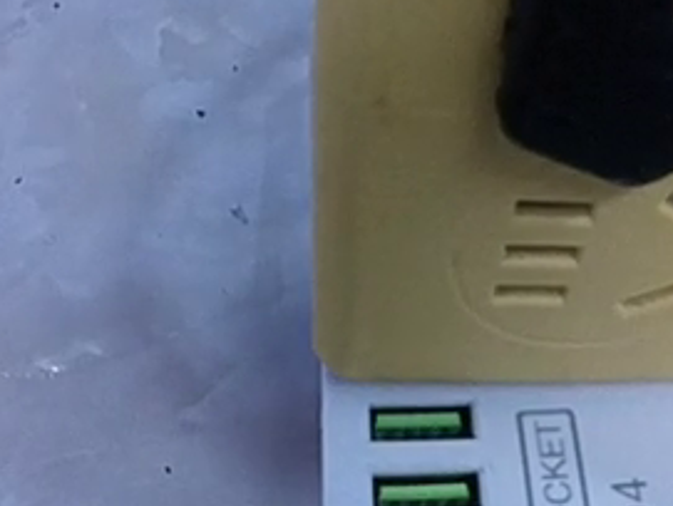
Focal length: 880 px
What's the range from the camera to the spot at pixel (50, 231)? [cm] 16.5 cm, roughly.
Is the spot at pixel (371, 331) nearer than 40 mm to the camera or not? no
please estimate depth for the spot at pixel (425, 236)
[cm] The spot at pixel (425, 236) sits about 8.3 cm away.
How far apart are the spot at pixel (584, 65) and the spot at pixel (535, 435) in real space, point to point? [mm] My estimate is 54 mm.
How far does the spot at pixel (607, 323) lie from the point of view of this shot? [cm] Maybe 9.3 cm.
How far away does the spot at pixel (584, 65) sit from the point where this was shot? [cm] The spot at pixel (584, 65) sits about 6.0 cm away.
